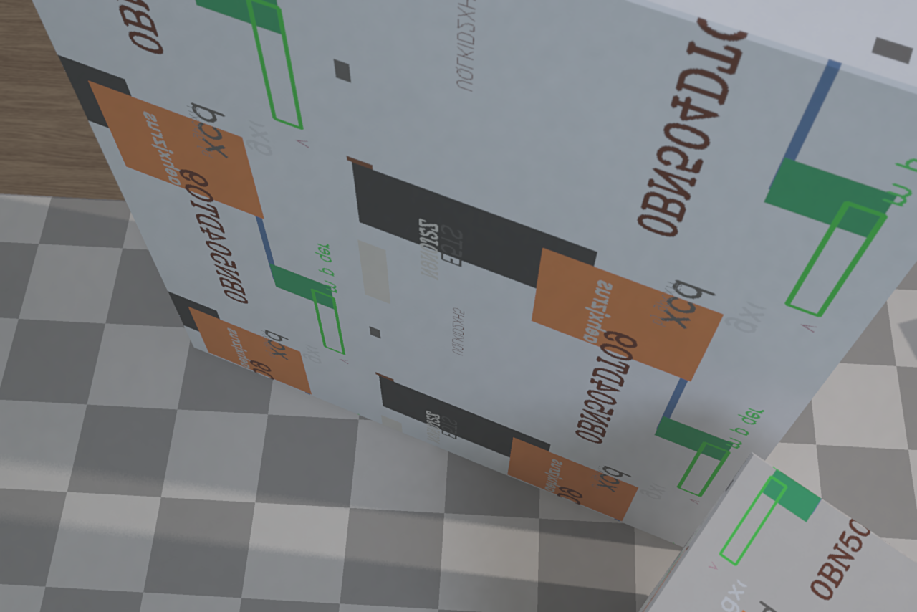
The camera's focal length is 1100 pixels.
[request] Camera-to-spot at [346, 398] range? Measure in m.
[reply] 0.449 m
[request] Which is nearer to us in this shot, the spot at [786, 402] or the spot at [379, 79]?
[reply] the spot at [379, 79]
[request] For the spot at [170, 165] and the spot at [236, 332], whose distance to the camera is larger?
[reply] the spot at [236, 332]
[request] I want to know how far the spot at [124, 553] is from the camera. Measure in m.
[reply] 0.432 m
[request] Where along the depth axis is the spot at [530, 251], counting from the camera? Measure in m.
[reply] 0.292 m
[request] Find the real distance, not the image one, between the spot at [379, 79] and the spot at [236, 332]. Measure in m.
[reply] 0.204 m
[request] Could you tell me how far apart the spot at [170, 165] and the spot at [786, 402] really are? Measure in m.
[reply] 0.194 m
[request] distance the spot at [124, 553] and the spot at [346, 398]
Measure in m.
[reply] 0.105 m
